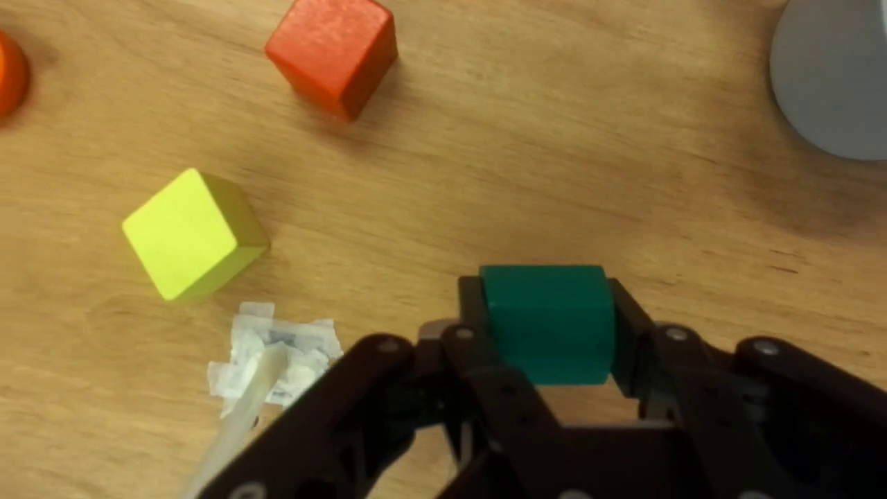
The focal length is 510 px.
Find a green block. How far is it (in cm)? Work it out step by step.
Position in the image: (548, 325)
Edges: (547, 265), (547, 385)
Apparent size = 385 - 265 = 120 px
Real size ≈ 3.7 cm
Depth = focal length * real size / apparent size = 510 * 3.7 / 120 = 15.7 cm
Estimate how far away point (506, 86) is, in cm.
19.3
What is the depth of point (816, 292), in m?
0.200
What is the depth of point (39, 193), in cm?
18.5
